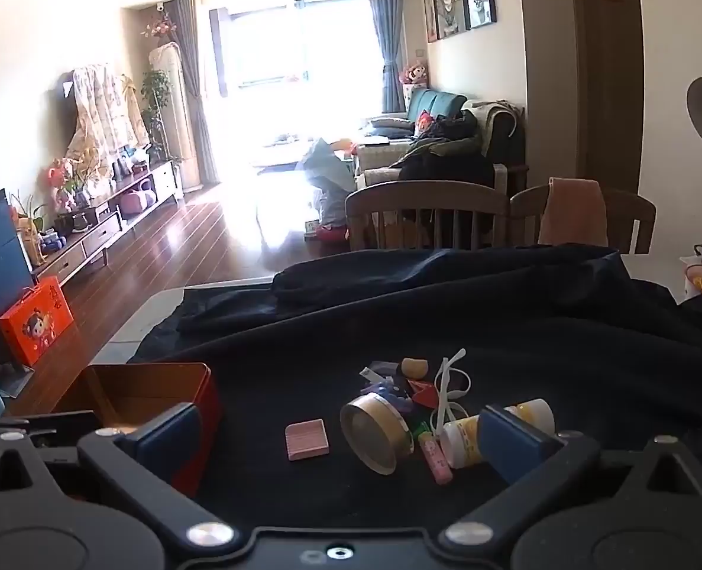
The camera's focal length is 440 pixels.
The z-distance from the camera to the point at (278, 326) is 1.8 feet.
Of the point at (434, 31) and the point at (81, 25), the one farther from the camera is the point at (434, 31).
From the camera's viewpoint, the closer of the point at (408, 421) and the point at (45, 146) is the point at (408, 421).
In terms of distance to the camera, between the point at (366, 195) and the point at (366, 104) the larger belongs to the point at (366, 104).
